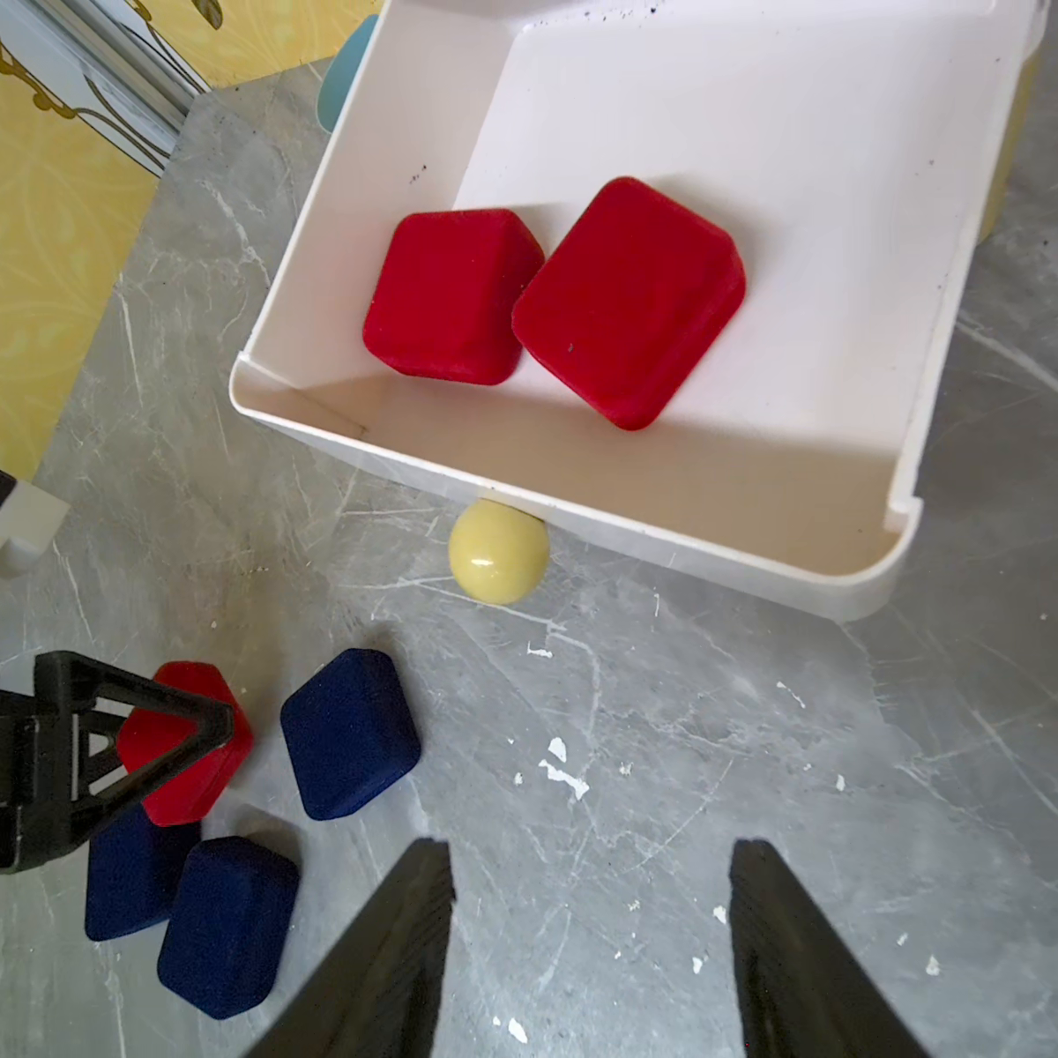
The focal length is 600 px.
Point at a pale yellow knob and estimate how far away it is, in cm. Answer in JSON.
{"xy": [499, 541], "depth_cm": 16.3}
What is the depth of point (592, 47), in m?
0.231
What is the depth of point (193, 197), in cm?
51.3
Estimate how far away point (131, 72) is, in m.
0.551
